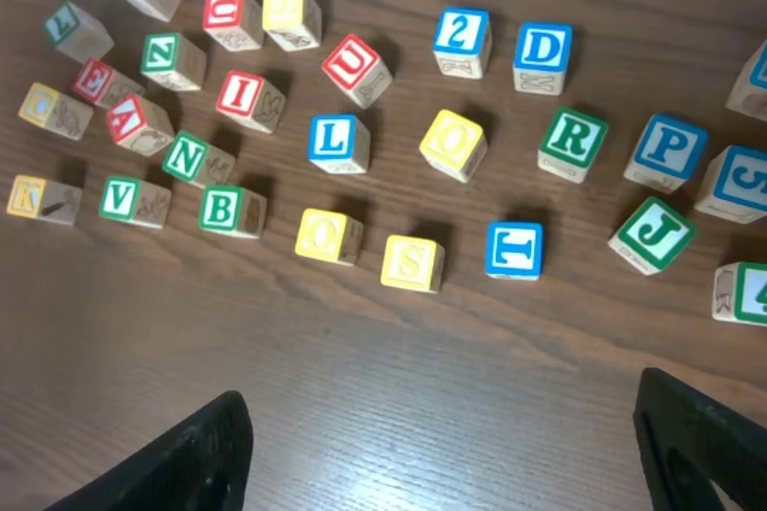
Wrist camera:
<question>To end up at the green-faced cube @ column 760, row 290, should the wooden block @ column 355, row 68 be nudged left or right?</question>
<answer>right</answer>
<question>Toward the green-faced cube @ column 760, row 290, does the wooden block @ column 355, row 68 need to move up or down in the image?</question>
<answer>down</answer>
